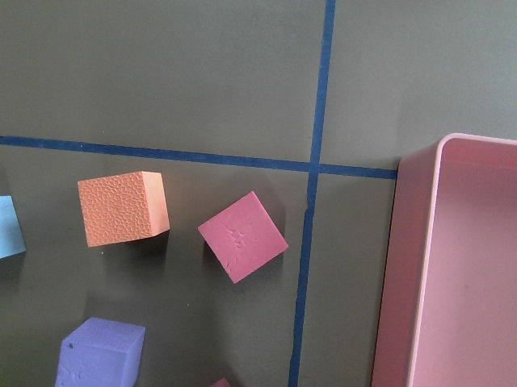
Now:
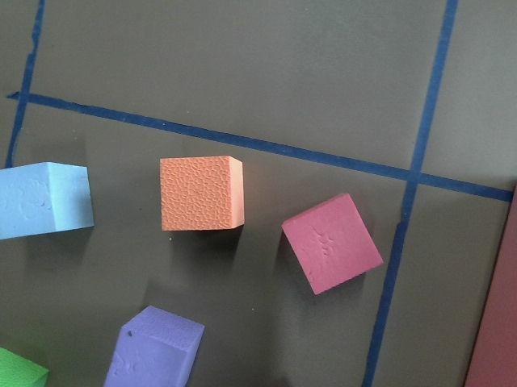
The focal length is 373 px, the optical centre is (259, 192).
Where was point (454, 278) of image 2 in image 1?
[358, 251]
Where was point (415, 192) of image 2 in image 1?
[317, 181]
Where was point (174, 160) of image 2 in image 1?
[90, 181]
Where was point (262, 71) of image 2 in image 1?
[168, 87]
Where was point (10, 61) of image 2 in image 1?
out of view
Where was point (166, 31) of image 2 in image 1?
[71, 57]
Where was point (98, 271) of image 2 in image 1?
[36, 292]
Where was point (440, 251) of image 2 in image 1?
[344, 230]
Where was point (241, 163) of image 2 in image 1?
[159, 174]
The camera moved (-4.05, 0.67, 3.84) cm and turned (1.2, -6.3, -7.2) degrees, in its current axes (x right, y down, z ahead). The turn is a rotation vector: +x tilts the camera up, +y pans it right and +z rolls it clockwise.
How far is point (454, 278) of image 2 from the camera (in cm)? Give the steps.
In image 1: (358, 251)
Lens distortion: small
With the camera's turn undone = (358, 251) rotated by (-1.2, 6.3, 7.2) degrees = (395, 276)
Disparity in x = 395 − 454 = -59 px
Pixels from centre = 395 − 259 = 136 px
Depth = (focal length × move right − pixels from centre × move ahead) ÷ disparity = (373 × (-4.05) − 136 × 3.84) ÷ (-59) = (-1510.65 − 522.24) ÷ (-59) = -2032.89 ÷ (-59) = 34.5 cm
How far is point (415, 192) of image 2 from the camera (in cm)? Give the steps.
In image 1: (317, 181)
Lens distortion: small
With the camera's turn undone = (317, 181) rotated by (-1.2, 6.3, 7.2) degrees = (360, 199)
Disparity in x = 360 − 415 = -55 px
Pixels from centre = 360 − 259 = 101 px
Depth = (focal length × move right − pixels from centre × move ahead) ÷ disparity = (373 × (-4.05) − 101 × 3.84) ÷ (-55) = (-1510.65 − 387.84) ÷ (-55) = -1898.49 ÷ (-55) = 34.5 cm
